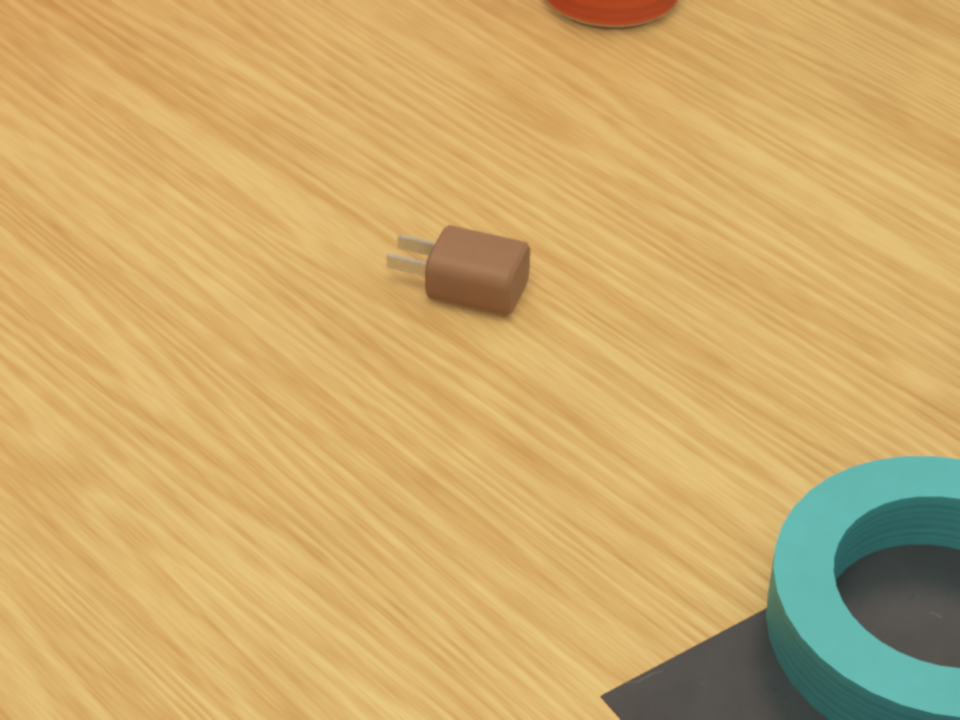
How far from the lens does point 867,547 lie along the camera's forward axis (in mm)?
733

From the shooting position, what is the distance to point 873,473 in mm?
732

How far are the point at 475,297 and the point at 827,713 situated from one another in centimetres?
22.7

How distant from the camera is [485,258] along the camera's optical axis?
2.689ft

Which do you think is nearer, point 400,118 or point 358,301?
point 358,301

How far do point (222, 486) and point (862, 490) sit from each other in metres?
0.23

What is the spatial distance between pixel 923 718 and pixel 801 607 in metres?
0.05

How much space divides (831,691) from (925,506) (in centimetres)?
8.7

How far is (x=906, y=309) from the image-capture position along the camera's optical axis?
836mm

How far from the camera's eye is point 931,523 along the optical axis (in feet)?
2.41

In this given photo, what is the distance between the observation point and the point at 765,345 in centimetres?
81.9

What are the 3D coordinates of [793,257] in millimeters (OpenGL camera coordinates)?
(127, 42, -859)

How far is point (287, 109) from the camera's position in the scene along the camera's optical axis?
930 millimetres

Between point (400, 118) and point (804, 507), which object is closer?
point (804, 507)

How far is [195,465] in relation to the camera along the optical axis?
765 millimetres

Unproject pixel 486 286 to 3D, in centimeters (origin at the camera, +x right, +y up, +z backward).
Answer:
(0.2, 2.8, -81.6)

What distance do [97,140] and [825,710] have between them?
414mm

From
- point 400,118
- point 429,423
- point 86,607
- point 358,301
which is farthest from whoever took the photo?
point 400,118

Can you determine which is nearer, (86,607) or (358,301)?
(86,607)

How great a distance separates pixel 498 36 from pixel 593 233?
14.9 centimetres

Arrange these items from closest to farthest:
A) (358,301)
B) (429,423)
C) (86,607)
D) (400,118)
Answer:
(86,607)
(429,423)
(358,301)
(400,118)

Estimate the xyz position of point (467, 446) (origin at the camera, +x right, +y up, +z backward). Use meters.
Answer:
(-0.005, -0.032, -0.775)

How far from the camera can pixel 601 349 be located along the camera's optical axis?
81.5 cm
